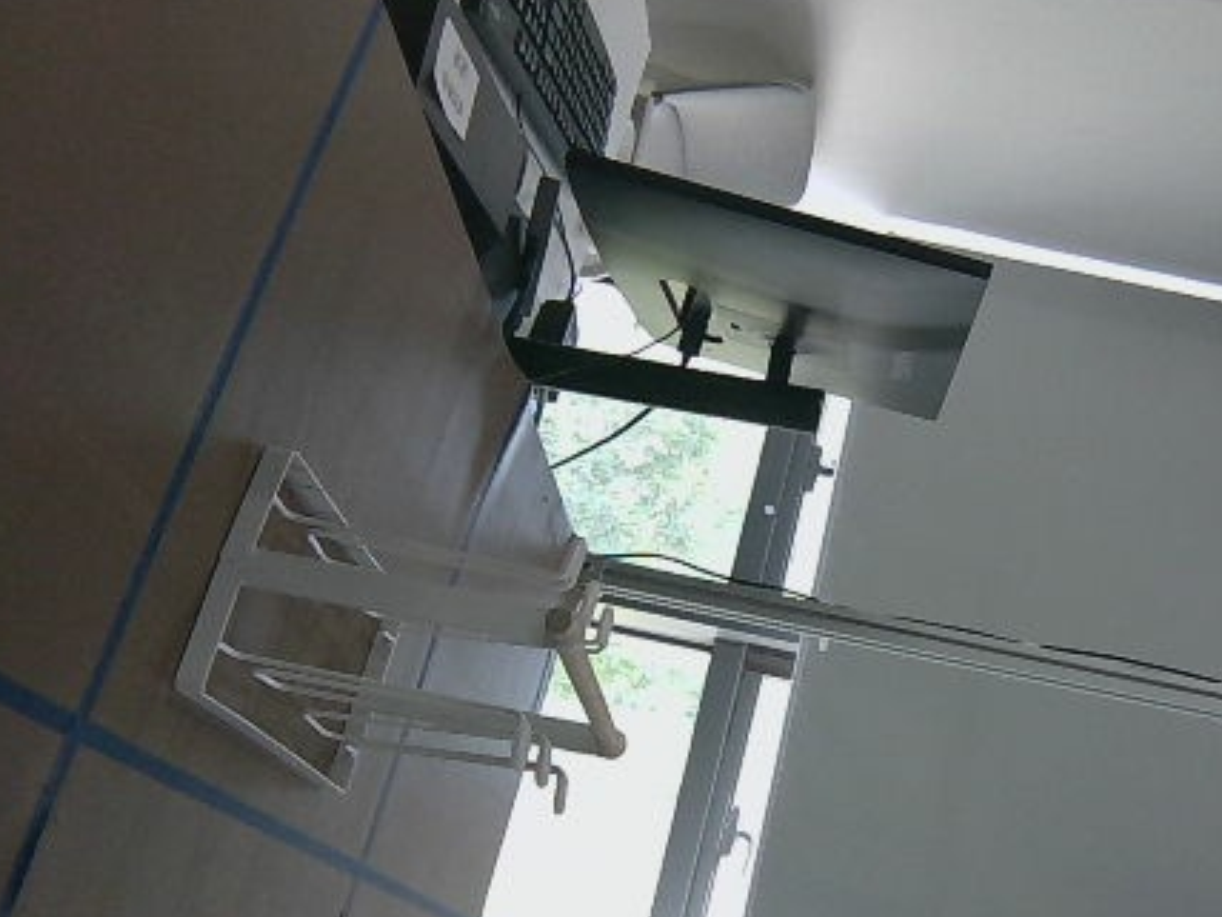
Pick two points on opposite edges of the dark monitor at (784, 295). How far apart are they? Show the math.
Actual size ≈ 31.5 cm
Edge pixels: (594, 244), (963, 344)
Apparent size = sqrt((963 - 594)^2 + (344 - 244)^2) = 382 px
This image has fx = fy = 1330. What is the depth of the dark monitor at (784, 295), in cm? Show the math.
Distance from the camera = focal length * actual size / apparent size = 1330 * 31.5 / 382 = 109.7 cm
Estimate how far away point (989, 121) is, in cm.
248.5
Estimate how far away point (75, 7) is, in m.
0.457
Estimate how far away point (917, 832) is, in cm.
258.6
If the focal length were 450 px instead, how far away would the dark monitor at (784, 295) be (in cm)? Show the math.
Distance from the camera = focal length * actual size / apparent size = 450 * 31.5 / 382 = 37.1 cm
